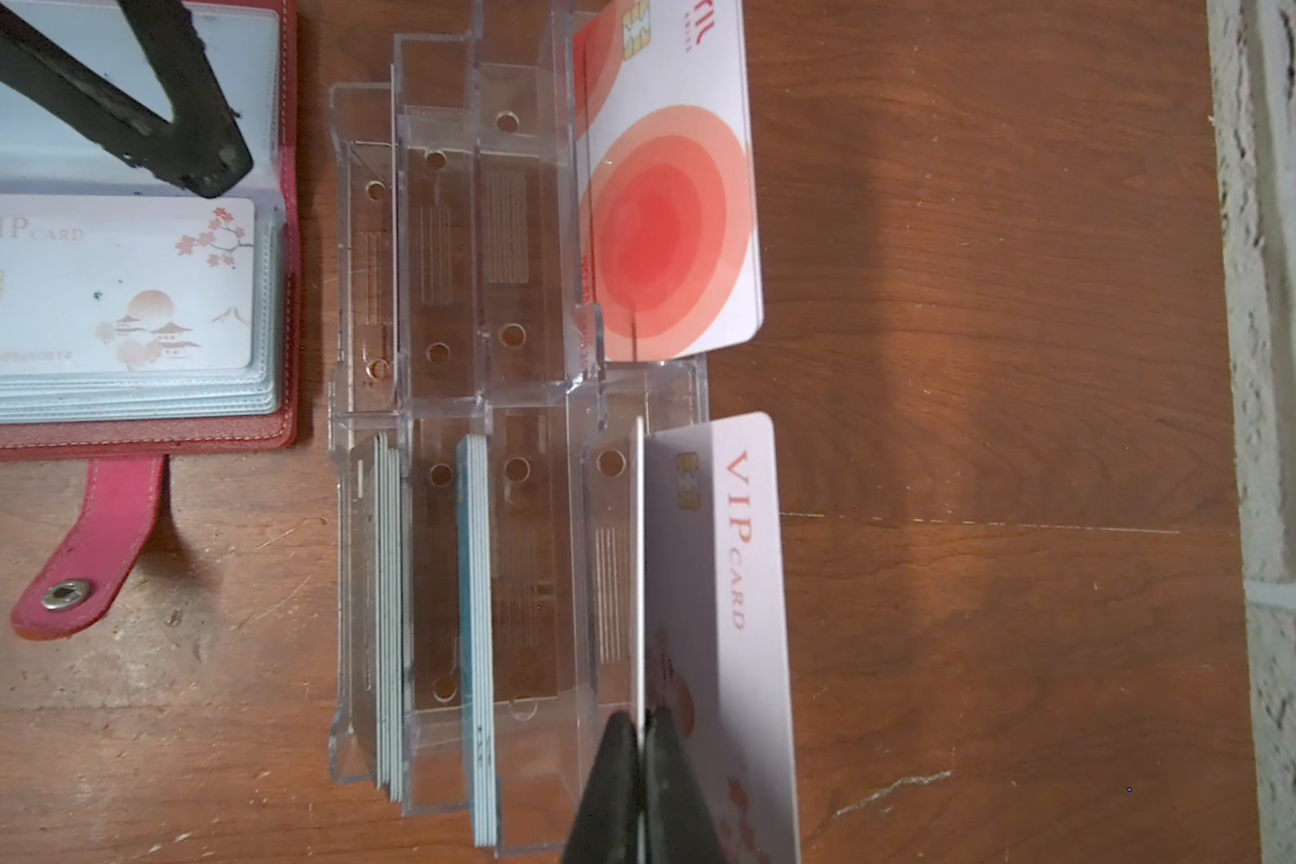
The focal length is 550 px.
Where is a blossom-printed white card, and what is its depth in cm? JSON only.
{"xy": [68, 285], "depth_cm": 17.2}
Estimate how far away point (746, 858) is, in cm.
9.9
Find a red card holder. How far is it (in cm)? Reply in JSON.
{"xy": [68, 596], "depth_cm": 15.7}
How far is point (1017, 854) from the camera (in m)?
0.23
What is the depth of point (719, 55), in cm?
11.3
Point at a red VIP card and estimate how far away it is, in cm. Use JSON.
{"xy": [664, 159], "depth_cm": 12.2}
